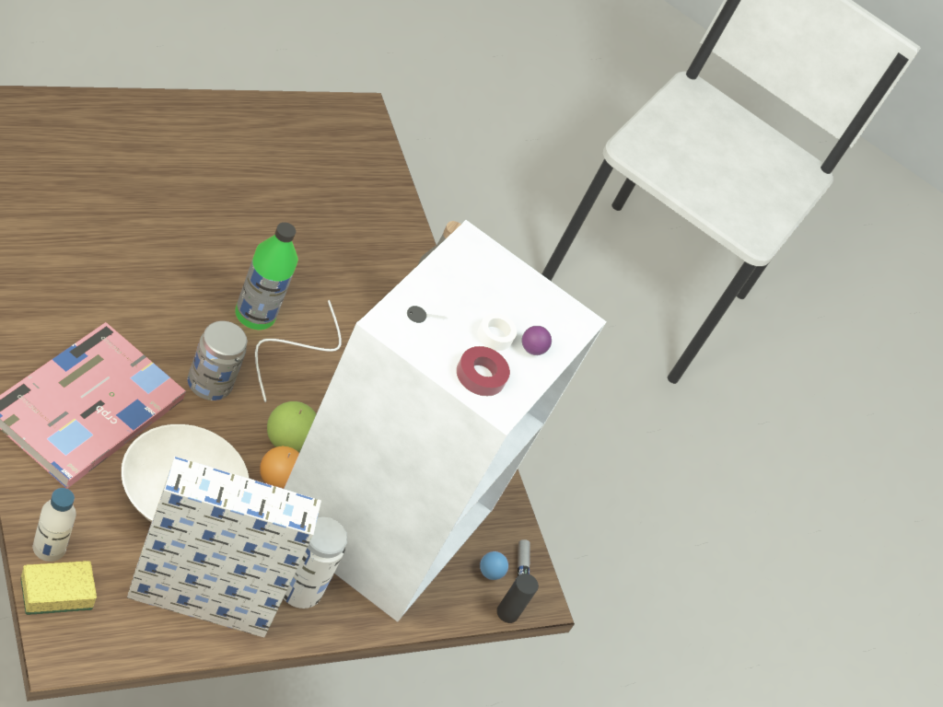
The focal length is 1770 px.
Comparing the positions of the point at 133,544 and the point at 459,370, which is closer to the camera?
the point at 459,370

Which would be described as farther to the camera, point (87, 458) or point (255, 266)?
point (255, 266)

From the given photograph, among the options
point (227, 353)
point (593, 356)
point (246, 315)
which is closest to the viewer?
point (227, 353)

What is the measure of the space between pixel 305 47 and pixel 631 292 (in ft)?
3.370

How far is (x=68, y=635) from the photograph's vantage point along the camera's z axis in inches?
94.61

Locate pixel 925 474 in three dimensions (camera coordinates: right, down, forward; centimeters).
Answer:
(108.1, 28.9, 421.8)

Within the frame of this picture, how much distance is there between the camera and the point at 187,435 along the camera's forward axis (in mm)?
2616

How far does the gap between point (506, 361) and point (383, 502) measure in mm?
290

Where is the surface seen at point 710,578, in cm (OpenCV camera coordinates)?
(51.5, 48.5, 381.3)

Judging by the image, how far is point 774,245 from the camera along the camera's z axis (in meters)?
3.838

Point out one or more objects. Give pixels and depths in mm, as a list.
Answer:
- jar [317,563]: 2449 mm
- battery [523,557]: 2708 mm

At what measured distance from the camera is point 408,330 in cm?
228.8

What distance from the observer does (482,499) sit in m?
2.752

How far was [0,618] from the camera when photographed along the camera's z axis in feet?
10.576

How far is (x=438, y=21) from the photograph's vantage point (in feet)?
15.321

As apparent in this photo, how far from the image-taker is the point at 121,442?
2600mm

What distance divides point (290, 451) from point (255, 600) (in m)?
0.283

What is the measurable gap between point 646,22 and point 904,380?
50.60 inches
